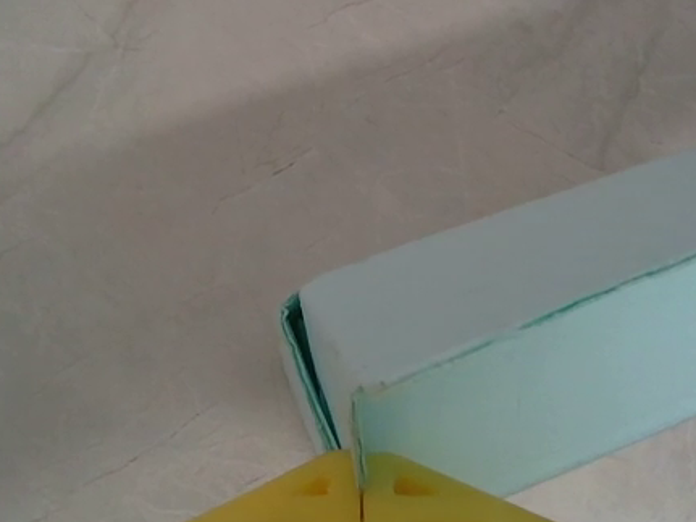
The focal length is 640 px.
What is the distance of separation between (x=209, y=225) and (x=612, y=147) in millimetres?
146

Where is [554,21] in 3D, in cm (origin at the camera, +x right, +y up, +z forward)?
(7.8, 9.0, 23.5)

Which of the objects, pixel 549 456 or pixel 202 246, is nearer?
pixel 549 456

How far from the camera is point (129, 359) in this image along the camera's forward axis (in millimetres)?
196

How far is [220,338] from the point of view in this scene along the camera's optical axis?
7.89 inches

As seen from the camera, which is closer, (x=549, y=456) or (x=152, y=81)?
(x=549, y=456)

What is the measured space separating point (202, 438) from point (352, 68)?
13.3 centimetres

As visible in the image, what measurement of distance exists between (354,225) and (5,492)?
0.13 m

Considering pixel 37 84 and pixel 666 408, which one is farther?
pixel 37 84

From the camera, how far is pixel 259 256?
0.678 feet

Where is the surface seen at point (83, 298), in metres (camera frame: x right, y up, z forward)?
(-0.083, -0.012, 0.199)

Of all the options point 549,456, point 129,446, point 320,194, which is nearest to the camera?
point 549,456

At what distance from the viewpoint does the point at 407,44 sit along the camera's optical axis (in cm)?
22.7

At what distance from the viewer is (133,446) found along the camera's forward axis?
0.19 meters

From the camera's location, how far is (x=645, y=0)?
241mm

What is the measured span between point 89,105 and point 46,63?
21 millimetres

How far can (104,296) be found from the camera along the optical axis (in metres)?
0.20

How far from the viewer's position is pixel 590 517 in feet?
0.66

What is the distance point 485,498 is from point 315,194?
148 millimetres

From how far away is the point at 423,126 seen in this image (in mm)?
221

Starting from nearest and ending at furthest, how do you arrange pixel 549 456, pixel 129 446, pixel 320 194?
1. pixel 549 456
2. pixel 129 446
3. pixel 320 194

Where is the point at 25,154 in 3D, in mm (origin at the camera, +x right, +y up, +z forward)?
(-105, 35, 205)
